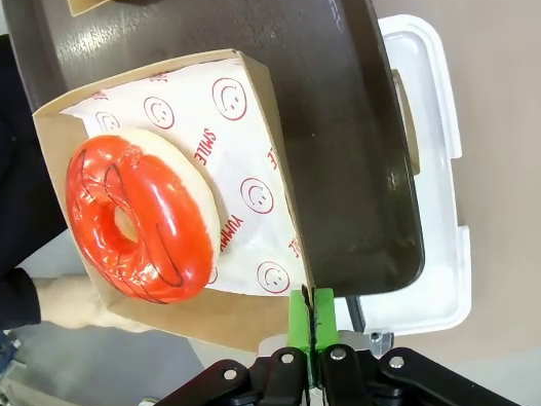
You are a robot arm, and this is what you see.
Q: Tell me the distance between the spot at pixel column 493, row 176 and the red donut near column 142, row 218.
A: approx. 451 mm
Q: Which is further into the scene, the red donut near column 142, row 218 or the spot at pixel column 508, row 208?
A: the spot at pixel column 508, row 208
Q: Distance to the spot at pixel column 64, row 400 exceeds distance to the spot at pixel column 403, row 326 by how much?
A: approx. 2947 mm
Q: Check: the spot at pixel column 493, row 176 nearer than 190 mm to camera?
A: no
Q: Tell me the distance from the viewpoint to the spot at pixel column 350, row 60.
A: approx. 198 mm
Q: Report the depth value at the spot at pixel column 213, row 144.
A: approx. 162 mm
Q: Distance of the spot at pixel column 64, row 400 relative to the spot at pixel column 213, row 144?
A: approx. 4752 mm
